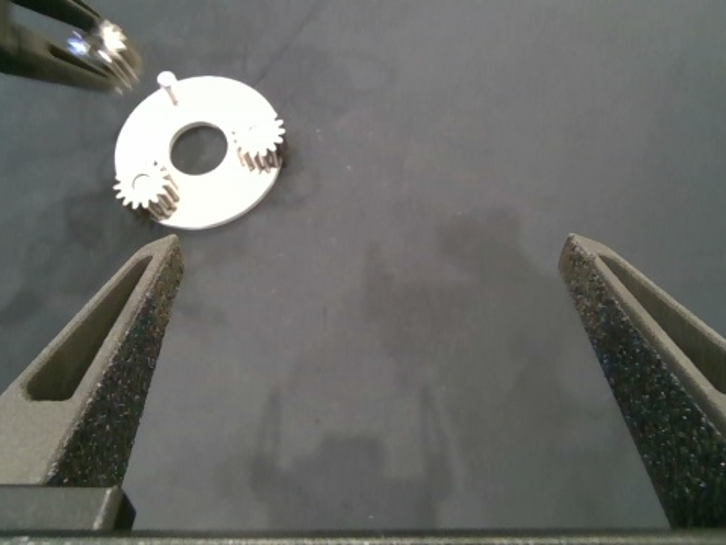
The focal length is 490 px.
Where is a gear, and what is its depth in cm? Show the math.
Location: (148, 188)
Opposite edges: (124, 204), (175, 185)
Size in pixels = sqrt((175 - 124)^2 + (204 - 185)^2) = 54 px
Physical size ≈ 3.9 cm
Depth = focal length * physical size / size in pixels = 490 * 3.9 / 54 = 35.4 cm
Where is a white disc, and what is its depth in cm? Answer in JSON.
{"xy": [220, 103], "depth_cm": 41.0}
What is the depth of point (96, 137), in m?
0.415
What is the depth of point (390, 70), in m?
0.419
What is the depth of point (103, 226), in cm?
38.9
